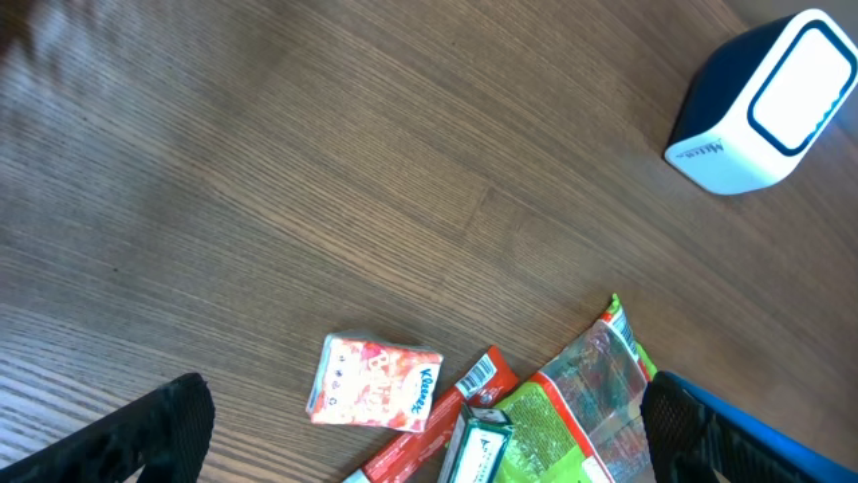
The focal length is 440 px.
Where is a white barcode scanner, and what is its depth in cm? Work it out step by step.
Location: (772, 85)
Opposite edges: (709, 60), (816, 139)
Apparent size = √((816 − 709)² + (139 − 60)²) = 133 px
True size ≈ 10.4 cm
Distance = focal length × true size / apparent size = 440 × 10.4 / 133 = 34.4 cm
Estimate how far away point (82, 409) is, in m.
0.23
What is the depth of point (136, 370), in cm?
24.4
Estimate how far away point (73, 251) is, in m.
0.23
